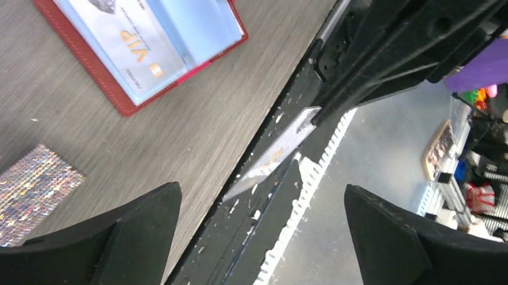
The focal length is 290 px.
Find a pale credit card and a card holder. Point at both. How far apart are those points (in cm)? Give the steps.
Pale credit card: pixel (117, 16), depth ≈ 23.2 cm
Card holder: pixel (143, 39), depth ≈ 24.6 cm
Difference across the image ≈ 2.0 cm
Depth difference = 24.6 − 23.2 = 1.4 cm
Total distance = √(difference across the image² + depth difference²) = √(2.0² + 1.4²) = 2.4 cm
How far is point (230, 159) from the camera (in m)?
0.323
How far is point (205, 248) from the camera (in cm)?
31.5
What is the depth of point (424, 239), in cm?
7.6
